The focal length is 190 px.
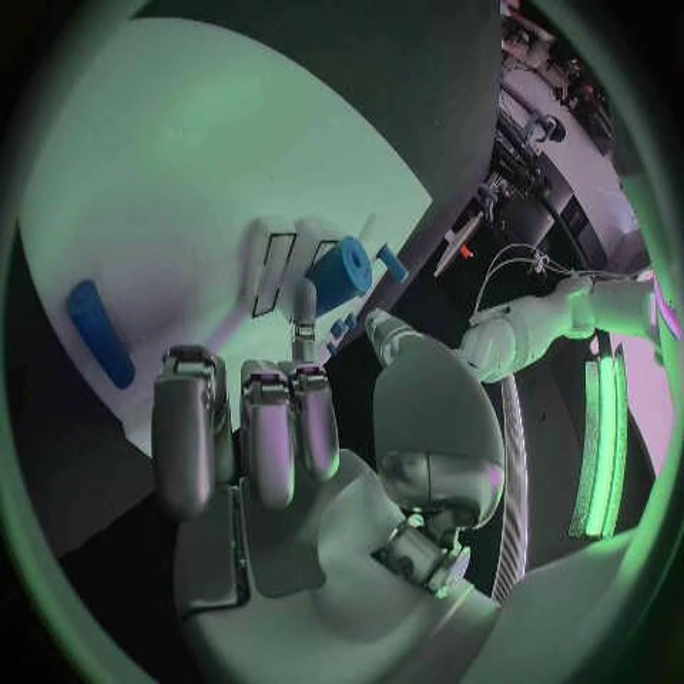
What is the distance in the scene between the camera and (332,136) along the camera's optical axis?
83 mm

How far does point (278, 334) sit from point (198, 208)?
0.442ft

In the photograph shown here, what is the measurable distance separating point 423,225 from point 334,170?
270 mm

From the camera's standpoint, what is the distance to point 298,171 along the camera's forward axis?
0.286ft

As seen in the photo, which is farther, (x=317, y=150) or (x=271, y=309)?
(x=271, y=309)

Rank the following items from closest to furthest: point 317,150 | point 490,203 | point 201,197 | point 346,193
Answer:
point 201,197, point 317,150, point 346,193, point 490,203

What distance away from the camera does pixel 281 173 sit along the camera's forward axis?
0.266 feet

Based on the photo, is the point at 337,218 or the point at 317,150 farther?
the point at 337,218

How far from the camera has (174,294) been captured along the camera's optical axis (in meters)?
0.078

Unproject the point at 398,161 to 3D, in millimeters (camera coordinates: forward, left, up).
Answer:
(133, -54, 125)

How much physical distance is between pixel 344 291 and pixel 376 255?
13.3cm

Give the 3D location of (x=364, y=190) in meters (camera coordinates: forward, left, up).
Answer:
(0.134, -0.022, 0.096)

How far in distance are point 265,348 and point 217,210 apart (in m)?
0.133

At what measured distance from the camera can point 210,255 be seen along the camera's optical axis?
0.272 ft

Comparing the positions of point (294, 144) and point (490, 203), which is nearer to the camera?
point (294, 144)

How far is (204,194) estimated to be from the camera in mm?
61

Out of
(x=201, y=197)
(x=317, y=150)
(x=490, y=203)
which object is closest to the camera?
(x=201, y=197)

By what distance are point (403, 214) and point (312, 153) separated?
16.9cm

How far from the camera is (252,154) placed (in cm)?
6.4

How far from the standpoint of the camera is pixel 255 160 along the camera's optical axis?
6.7 cm

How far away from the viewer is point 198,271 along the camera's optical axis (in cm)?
8.3

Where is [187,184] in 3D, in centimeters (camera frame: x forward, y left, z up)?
(5.2, 6.0, 5.0)
